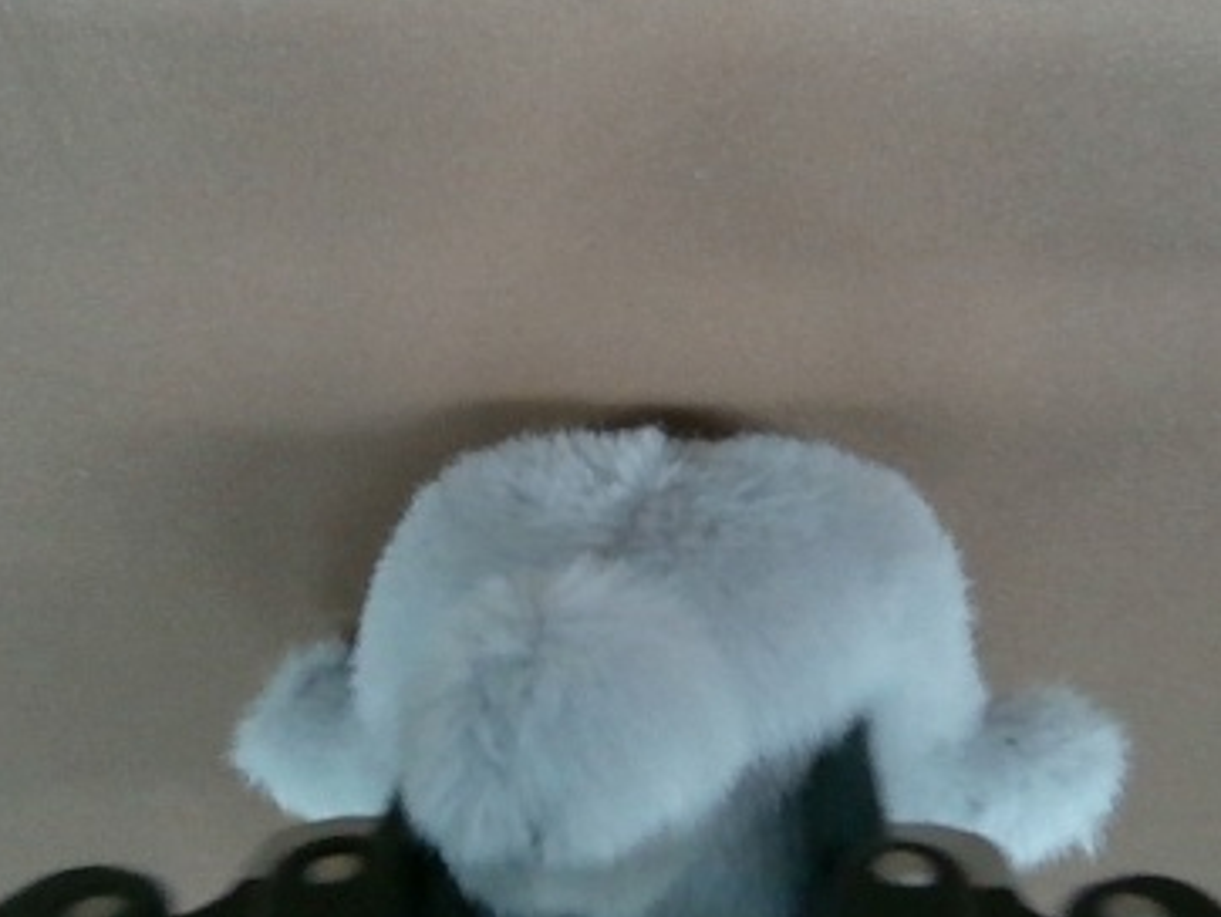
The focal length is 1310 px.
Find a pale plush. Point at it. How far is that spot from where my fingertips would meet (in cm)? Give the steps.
Where the fingertips would meet: pixel (650, 815), depth ≈ 16.4 cm
Pale plush: pixel (622, 635), depth ≈ 12.8 cm
Ahead = object depth - fingertip depth = 12.8 - 16.4 = -3.6 cm
Right of the fingertips ≈ 0.0 cm
Down from the fingertips ≈ -3.2 cm
Total distance = √(ahead² + right² + down²) = √((-3.6)² + 0.0² + (-3.2)²) = 4.8 cm
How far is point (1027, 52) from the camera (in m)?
0.17
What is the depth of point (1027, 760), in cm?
15.8
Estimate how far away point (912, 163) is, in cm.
17.8
